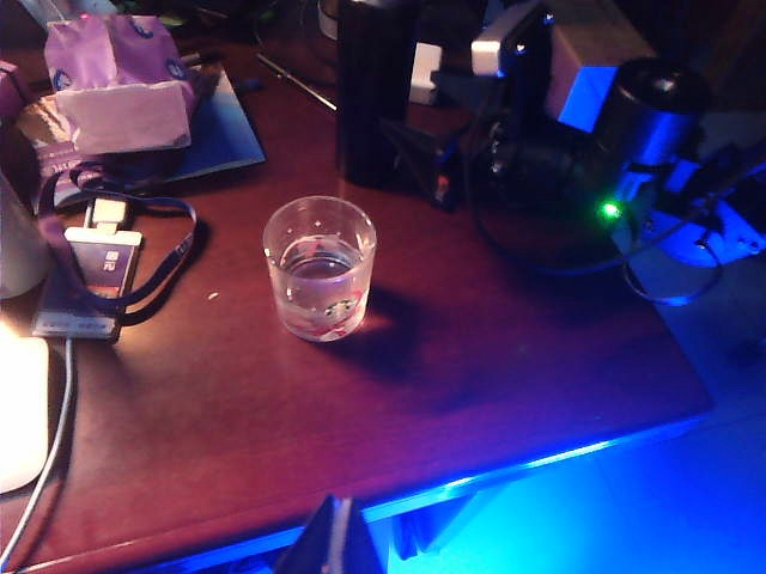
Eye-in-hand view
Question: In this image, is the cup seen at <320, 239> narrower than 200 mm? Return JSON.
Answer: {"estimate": true}

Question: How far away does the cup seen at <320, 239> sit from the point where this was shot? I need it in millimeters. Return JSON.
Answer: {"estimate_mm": 420}

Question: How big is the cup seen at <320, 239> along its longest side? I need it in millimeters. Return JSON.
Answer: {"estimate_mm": 112}

